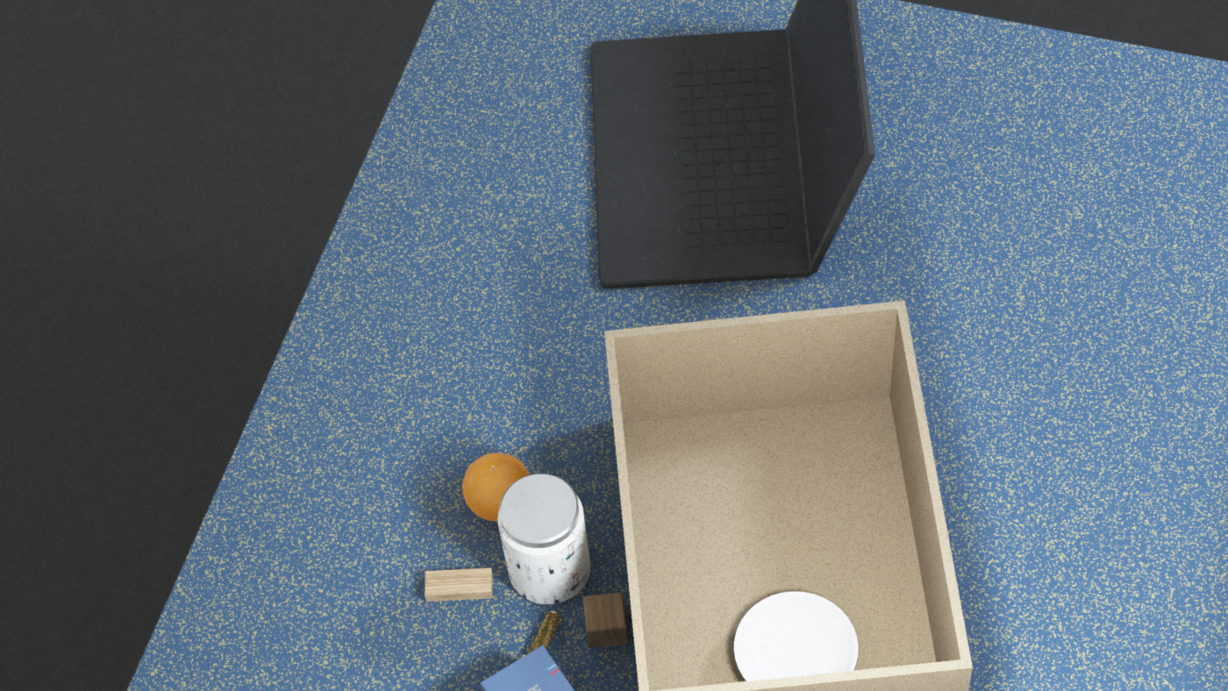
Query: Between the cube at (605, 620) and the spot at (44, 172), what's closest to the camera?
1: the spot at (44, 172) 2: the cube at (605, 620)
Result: 2
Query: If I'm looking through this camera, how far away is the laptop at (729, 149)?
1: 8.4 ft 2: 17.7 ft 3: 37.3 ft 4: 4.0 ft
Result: 1
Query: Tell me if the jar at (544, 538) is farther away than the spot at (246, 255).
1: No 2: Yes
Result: 1
